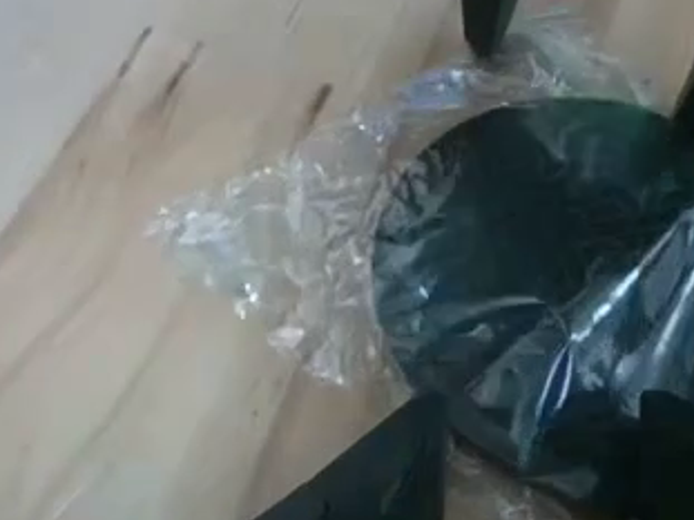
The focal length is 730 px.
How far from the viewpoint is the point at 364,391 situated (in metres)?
0.114

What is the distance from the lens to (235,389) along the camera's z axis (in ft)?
0.377

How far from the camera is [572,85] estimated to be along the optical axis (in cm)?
14.2

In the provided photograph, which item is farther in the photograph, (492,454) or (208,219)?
(208,219)

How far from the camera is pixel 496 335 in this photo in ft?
0.377

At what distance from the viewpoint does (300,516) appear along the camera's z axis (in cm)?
6.7

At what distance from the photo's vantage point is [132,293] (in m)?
0.123

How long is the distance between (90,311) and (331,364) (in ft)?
0.125

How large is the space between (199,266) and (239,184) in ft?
0.056

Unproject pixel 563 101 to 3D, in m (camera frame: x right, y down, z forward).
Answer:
(0.042, -0.031, 0.136)

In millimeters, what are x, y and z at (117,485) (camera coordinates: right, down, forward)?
(-32, 32, 109)

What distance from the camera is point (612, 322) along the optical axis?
11.3 centimetres

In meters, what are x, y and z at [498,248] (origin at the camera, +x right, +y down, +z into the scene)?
(0.026, -0.002, 0.122)

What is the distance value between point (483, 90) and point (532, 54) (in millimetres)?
15

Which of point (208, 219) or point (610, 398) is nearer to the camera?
point (610, 398)

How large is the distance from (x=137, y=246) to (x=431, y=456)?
2.59 inches

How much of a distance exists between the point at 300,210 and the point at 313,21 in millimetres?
44

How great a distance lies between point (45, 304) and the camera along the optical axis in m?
0.122

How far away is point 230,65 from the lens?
0.144 metres

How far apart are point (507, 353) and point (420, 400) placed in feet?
0.067

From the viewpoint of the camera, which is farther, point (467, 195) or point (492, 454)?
point (467, 195)
